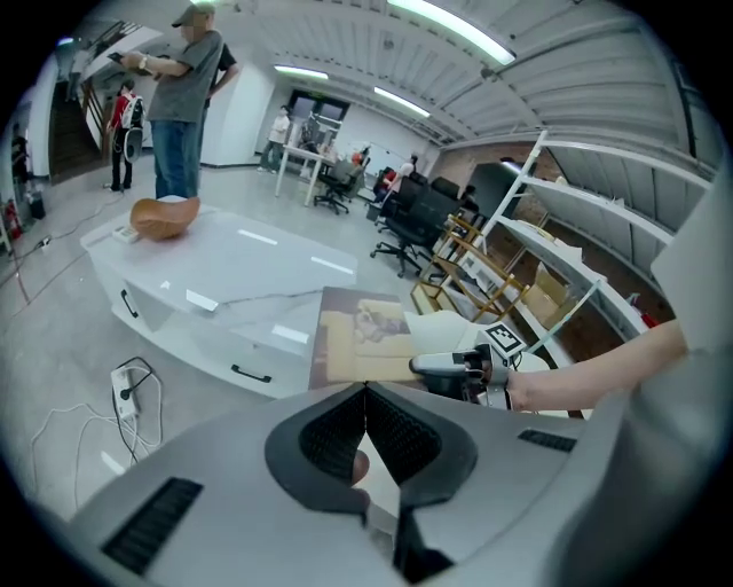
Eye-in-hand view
Pixel column 472, row 342 — depth (meters)? Digits only.
=> 0.69
Pixel column 337, row 237 — depth (meters)? Digits only.
=> 1.95
Pixel column 498, row 283 — depth (meters)? Digits only.
=> 1.11
